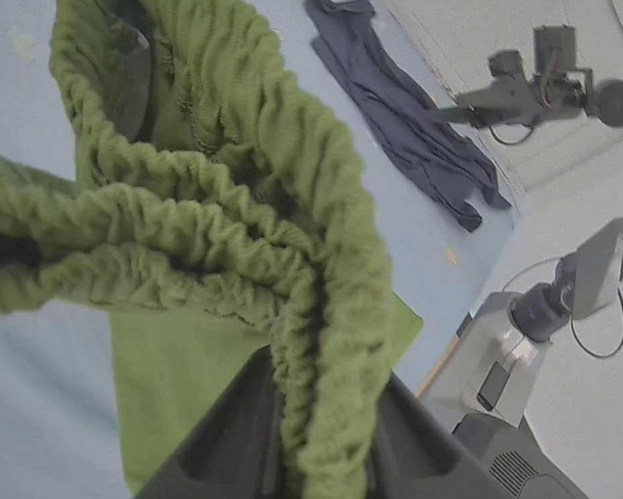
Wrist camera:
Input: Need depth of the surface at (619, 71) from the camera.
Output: 557 mm.
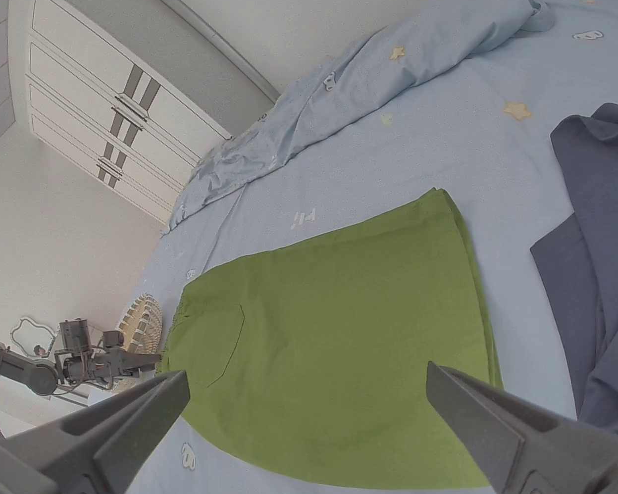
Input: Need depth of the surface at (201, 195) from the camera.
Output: 909 mm.
